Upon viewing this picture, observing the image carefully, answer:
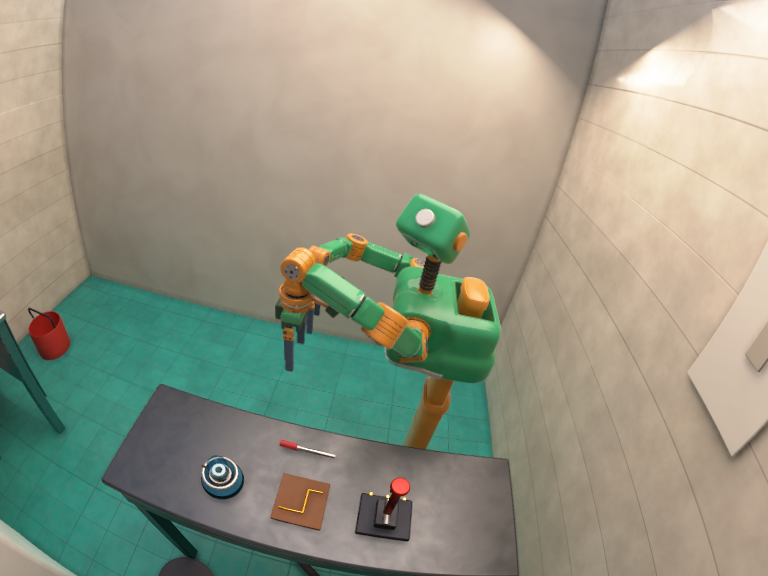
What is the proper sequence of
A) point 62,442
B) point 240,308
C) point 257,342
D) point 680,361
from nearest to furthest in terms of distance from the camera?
point 680,361, point 62,442, point 257,342, point 240,308

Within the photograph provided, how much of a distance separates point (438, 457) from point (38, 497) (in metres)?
2.04

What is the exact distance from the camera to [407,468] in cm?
98.1

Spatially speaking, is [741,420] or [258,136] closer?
[741,420]

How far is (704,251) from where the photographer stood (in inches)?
29.52

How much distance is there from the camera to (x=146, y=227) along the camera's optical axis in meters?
2.30

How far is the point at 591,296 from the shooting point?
1.36 m

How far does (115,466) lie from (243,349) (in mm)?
1612

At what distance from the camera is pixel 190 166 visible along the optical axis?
202.8 cm

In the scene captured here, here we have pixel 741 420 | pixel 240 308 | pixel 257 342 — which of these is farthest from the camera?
pixel 240 308

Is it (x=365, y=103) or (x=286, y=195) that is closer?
(x=365, y=103)

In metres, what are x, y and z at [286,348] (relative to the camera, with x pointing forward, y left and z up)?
(0.729, 0.197, -0.122)

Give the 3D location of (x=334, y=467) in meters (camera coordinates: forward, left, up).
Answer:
(0.946, 0.138, -0.499)

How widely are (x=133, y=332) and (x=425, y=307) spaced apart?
2.31 metres

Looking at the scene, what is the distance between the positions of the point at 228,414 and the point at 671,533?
1.30 metres

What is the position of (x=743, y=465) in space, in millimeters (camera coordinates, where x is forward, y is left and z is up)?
(468, -781, -386)

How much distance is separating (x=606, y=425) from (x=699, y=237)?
68.4cm

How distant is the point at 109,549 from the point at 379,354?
2.08m

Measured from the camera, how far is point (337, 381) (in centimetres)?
229.6

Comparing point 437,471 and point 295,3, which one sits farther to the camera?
point 295,3

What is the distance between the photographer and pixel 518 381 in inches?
75.79

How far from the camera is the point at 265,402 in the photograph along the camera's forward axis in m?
2.05

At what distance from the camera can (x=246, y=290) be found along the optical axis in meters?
2.50
